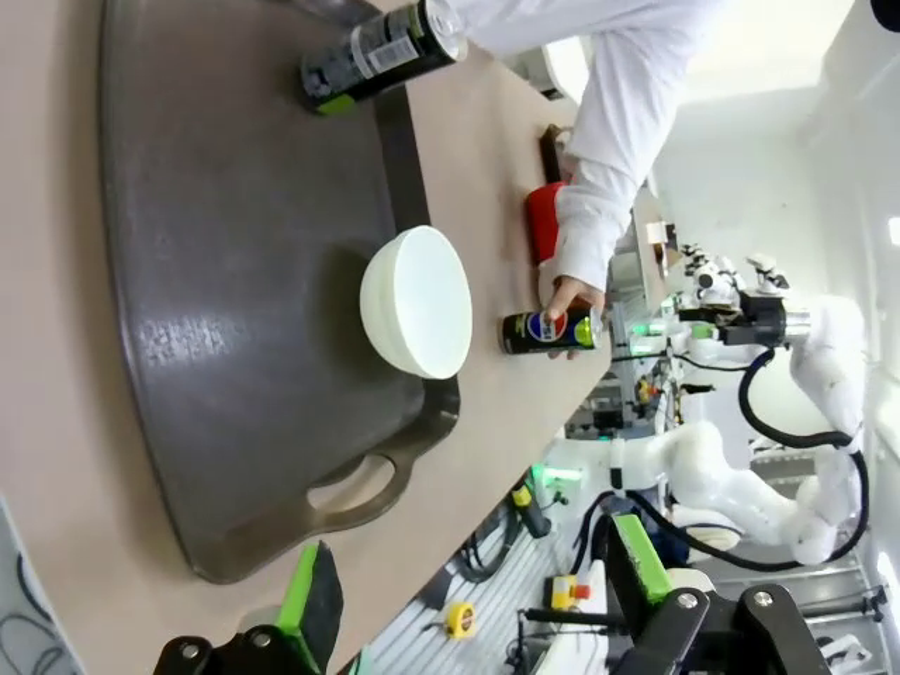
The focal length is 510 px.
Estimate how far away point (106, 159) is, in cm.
19.8
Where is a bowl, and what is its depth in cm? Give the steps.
Pixel: (414, 294)
Edge pixels: (416, 227), (416, 374)
Apparent size = 374 − 227 = 147 px
Real size ≈ 10.3 cm
Distance = focal length × real size / apparent size = 510 × 10.3 / 147 = 35.7 cm
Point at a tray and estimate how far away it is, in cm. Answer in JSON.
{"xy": [251, 204], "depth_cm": 28.7}
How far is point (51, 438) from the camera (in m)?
0.171
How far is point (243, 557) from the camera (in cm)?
24.0
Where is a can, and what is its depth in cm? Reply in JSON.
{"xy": [416, 38], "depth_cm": 28.3}
